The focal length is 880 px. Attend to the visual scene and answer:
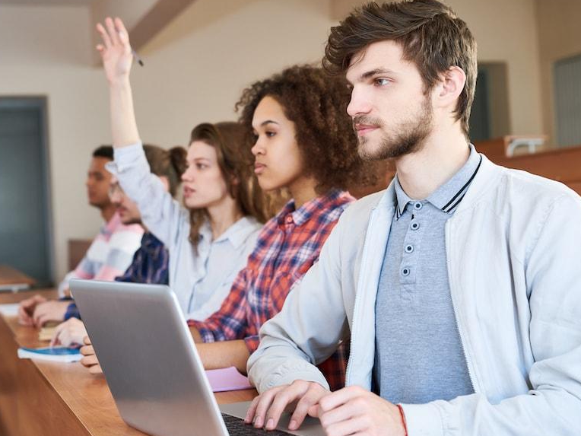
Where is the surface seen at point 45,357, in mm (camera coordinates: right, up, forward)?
(-583, -331, 2076)

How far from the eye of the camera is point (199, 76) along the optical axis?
8.24m

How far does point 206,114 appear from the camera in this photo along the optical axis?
27.1 ft

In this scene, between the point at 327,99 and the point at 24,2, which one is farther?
the point at 24,2

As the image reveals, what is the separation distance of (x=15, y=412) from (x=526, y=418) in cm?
205

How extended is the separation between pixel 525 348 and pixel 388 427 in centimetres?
24

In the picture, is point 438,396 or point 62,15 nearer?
point 438,396

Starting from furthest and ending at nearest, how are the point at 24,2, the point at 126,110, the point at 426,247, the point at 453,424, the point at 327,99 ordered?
1. the point at 24,2
2. the point at 126,110
3. the point at 327,99
4. the point at 426,247
5. the point at 453,424

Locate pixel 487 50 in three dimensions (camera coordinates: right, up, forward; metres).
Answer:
(1.97, 1.67, 8.80)

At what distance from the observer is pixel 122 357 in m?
1.32

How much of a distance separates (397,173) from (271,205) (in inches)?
53.8

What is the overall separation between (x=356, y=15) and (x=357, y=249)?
15.8 inches

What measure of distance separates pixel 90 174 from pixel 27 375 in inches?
101

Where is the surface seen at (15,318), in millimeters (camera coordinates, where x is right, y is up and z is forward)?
(-985, -360, 3124)

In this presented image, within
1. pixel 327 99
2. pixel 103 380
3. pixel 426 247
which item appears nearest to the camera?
pixel 426 247

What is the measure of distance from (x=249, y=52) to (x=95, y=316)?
717 cm

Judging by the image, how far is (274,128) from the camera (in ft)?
7.38

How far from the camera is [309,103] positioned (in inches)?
87.1

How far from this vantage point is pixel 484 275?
130cm

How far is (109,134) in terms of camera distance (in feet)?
26.6

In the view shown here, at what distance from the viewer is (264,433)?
1.25 m

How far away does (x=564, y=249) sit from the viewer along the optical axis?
1.21m

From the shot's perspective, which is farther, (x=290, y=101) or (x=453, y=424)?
(x=290, y=101)
